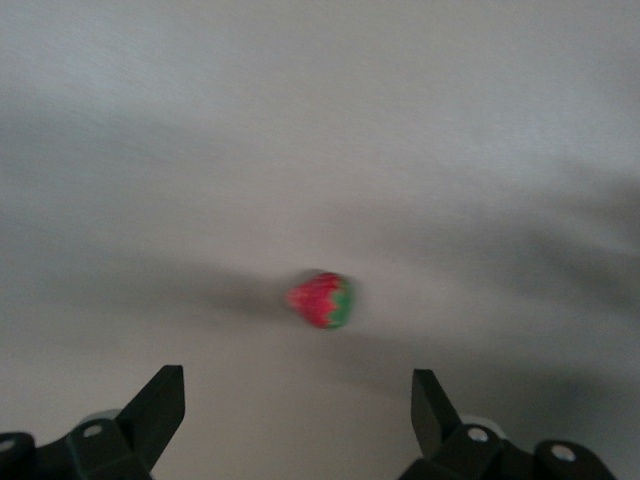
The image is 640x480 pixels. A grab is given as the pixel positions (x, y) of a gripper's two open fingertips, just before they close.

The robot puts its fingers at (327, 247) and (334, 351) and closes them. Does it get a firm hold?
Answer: Yes

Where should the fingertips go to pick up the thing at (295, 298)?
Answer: [[313, 237], [328, 362]]

